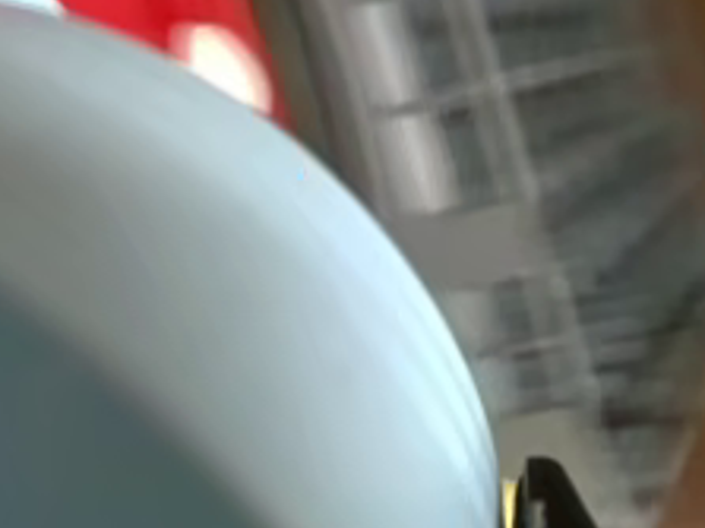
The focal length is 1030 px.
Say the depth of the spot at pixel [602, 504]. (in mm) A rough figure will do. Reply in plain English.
From where the picture was taken, the spot at pixel [602, 504] is about 458 mm away.

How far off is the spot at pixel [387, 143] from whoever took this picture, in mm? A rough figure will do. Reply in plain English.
The spot at pixel [387, 143] has a depth from the camera of 465 mm.

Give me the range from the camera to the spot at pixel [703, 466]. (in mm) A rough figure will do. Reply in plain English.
The distance from the camera to the spot at pixel [703, 466] comes out to 1018 mm.

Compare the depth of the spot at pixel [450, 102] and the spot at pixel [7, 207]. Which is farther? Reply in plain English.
Ranking the spot at pixel [450, 102] and the spot at pixel [7, 207] by depth, the farther comes out as the spot at pixel [450, 102].

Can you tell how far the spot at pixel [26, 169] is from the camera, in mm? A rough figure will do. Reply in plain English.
From where the picture was taken, the spot at pixel [26, 169] is about 83 mm away.

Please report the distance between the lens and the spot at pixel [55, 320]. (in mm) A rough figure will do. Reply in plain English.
The spot at pixel [55, 320] sits 76 mm from the camera.

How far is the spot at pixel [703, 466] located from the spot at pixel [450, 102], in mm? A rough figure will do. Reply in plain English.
Measured in 3D, the distance from the spot at pixel [703, 466] to the spot at pixel [450, 102] is 695 mm.

